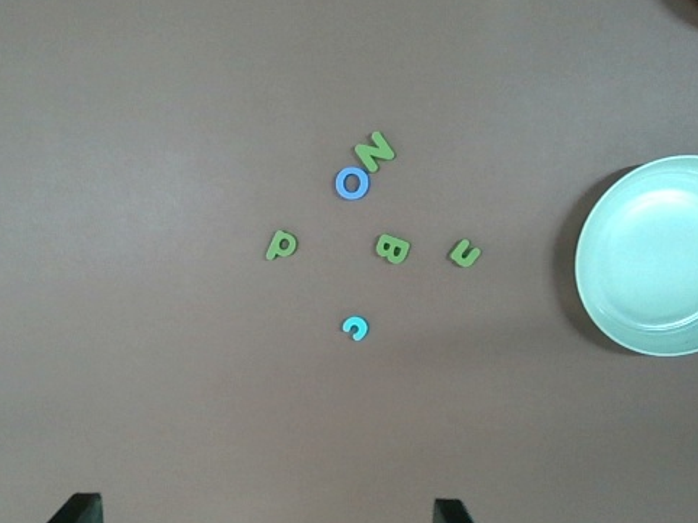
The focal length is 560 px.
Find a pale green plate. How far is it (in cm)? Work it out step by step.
Location: (671, 241)
Opposite edges: (669, 158), (669, 355)
Size in pixels = 355 - 158 = 197 px
Actual size ~ 19.7 cm
Distance = focal length * actual size / size in pixels = 560 * 19.7 / 197 = 56.0 cm
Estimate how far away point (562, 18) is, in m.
0.542
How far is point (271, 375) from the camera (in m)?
0.609
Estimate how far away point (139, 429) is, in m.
0.624
